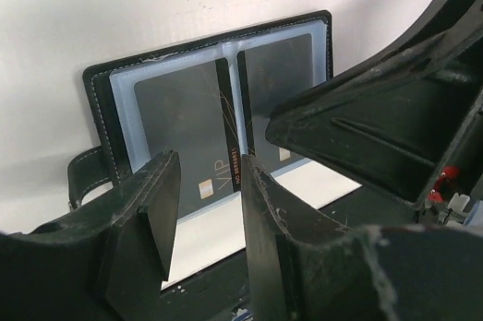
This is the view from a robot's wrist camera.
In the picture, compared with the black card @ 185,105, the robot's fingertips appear lower.
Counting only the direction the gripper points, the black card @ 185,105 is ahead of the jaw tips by 0.05 metres.
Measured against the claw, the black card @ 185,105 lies left.
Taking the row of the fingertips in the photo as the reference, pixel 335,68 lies above it.
